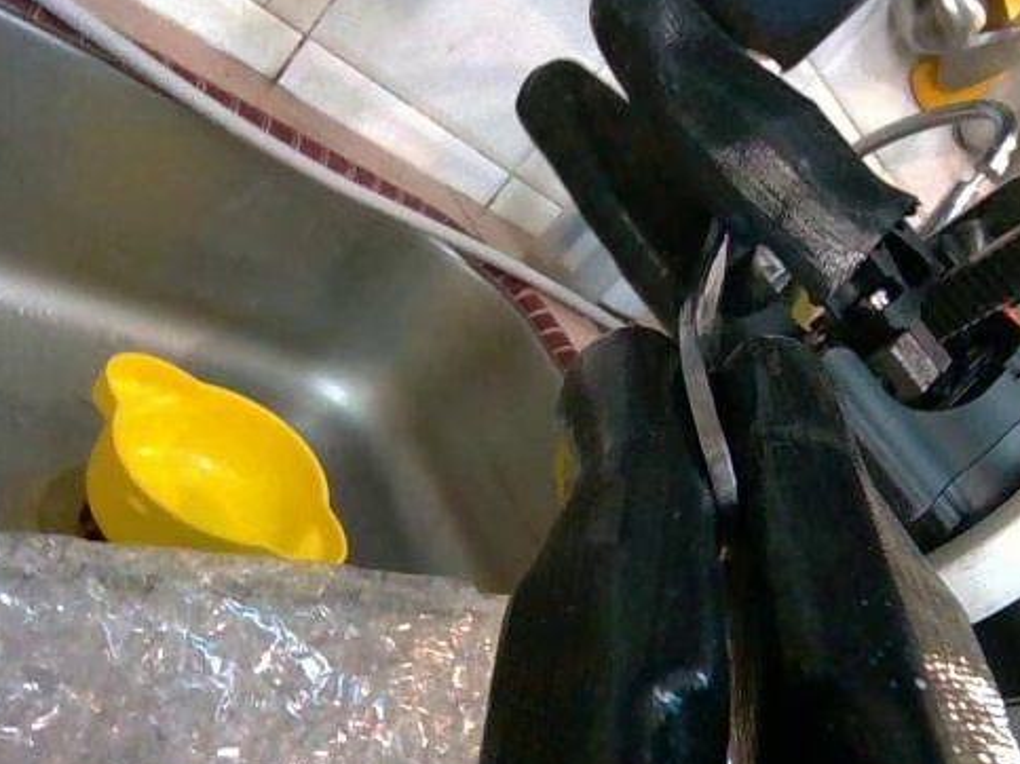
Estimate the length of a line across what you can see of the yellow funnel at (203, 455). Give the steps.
Physical size ≈ 10.4 cm
Edges: (96, 444), (321, 467)
Size in the image = √((321 - 96)² + (467 - 444)²) = 226 px
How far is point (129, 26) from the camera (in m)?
0.429
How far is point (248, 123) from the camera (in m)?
0.452
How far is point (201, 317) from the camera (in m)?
0.506
